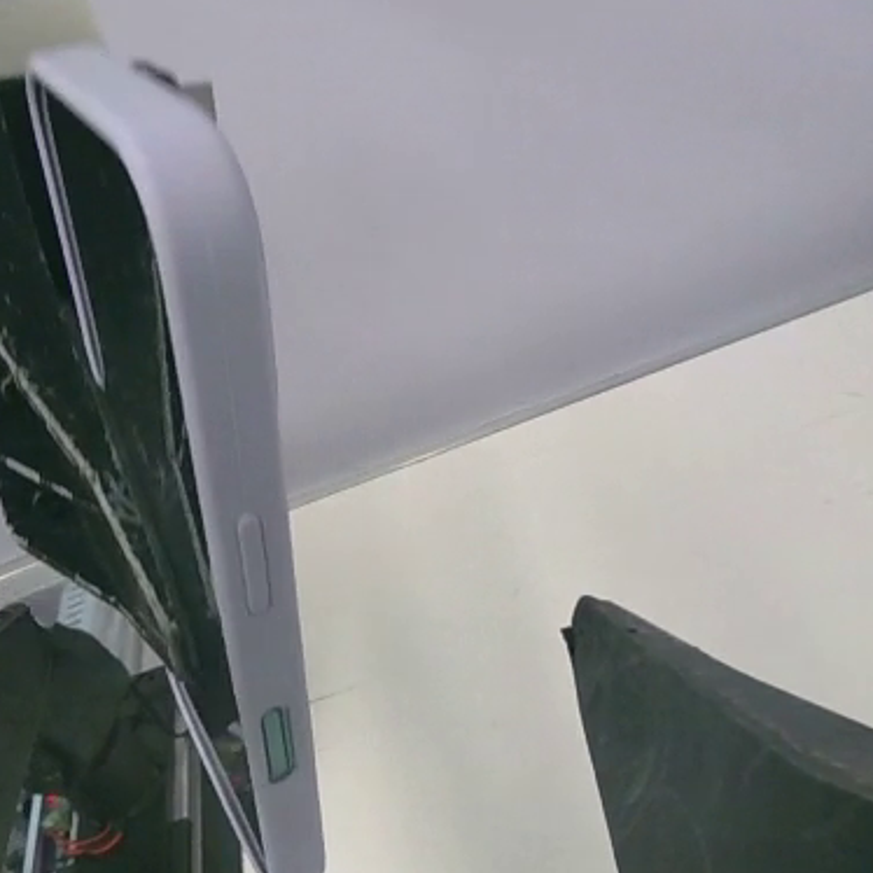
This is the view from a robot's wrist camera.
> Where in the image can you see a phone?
x=194, y=411
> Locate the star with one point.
Star not found.
